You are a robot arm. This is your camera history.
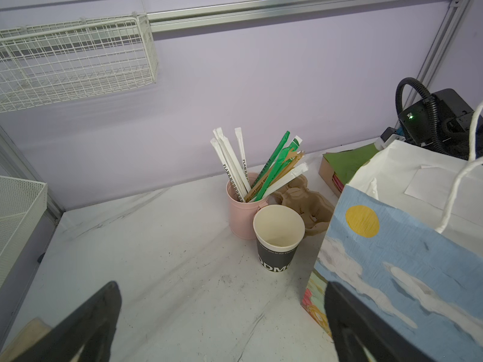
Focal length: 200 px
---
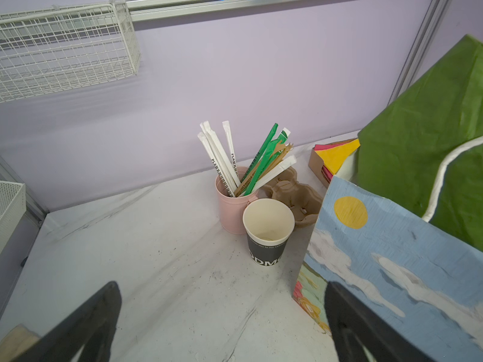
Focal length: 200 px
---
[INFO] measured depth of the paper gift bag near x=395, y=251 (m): 0.181
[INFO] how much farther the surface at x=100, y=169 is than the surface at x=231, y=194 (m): 0.094
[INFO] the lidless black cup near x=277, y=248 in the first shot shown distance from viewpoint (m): 0.340
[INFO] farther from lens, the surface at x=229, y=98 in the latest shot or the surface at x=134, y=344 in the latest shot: surface at x=229, y=98 in the latest shot
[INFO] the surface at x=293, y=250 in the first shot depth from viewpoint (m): 0.363
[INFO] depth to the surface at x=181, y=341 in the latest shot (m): 0.328
